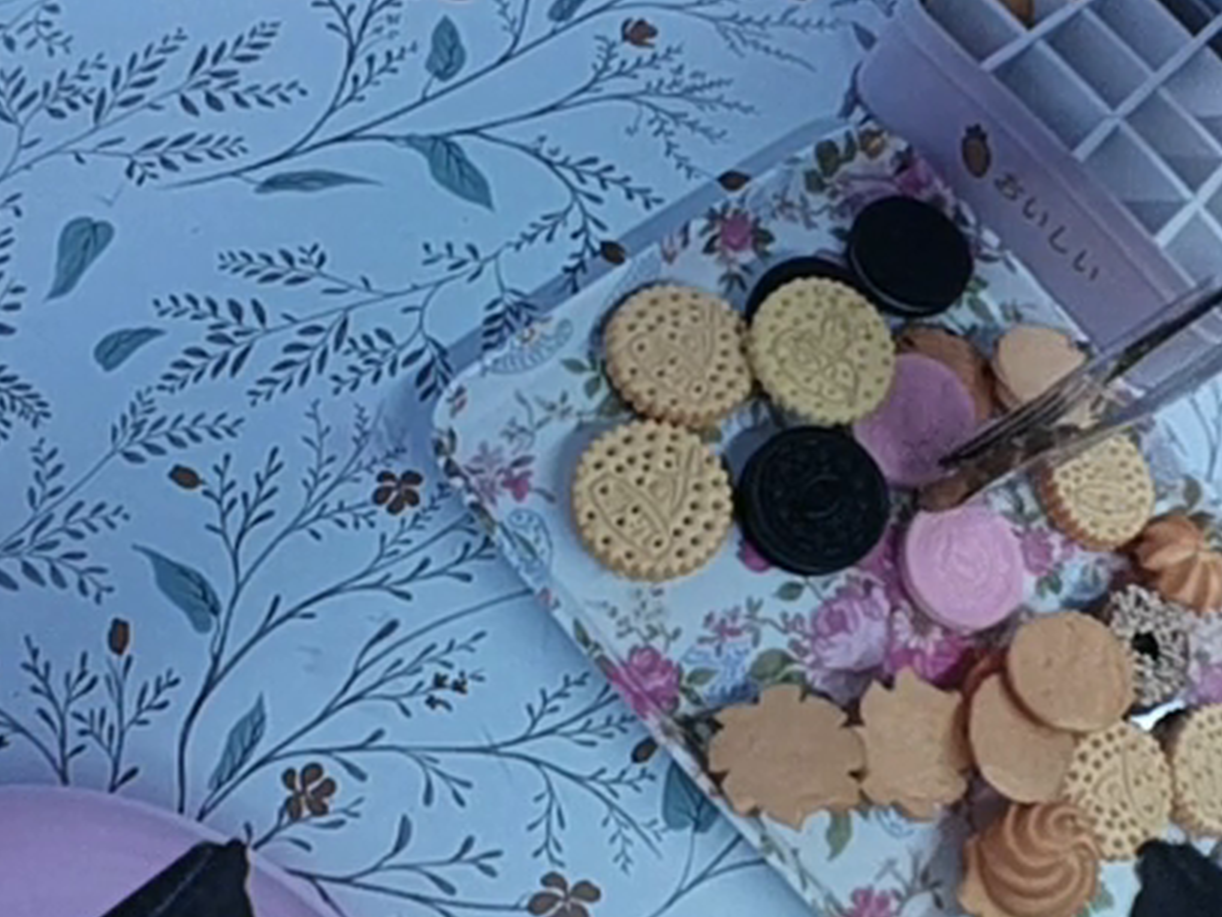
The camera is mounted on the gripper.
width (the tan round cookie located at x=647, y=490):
2 in.
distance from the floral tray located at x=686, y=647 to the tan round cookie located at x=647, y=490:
2 in.
